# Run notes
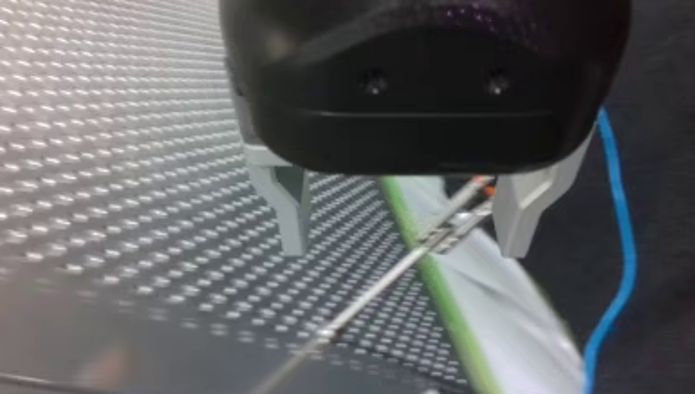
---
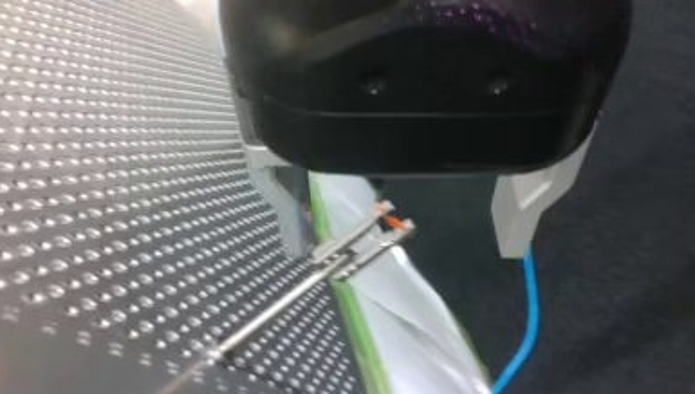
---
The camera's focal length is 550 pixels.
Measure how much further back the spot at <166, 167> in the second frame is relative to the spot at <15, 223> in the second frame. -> about 0.180 meters
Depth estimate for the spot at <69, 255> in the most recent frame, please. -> about 0.337 meters
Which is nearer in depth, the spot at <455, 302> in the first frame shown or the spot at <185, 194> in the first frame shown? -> the spot at <185, 194> in the first frame shown
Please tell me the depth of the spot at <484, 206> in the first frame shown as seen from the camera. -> about 0.359 meters
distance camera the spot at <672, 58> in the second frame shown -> about 0.925 meters
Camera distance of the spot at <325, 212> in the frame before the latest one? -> about 0.557 meters
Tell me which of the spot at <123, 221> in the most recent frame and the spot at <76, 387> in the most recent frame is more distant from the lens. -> the spot at <123, 221> in the most recent frame
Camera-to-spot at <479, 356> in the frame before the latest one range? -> about 0.577 meters
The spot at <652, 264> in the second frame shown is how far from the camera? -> about 0.821 meters
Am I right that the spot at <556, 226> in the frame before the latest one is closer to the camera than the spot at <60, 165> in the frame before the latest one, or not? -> no
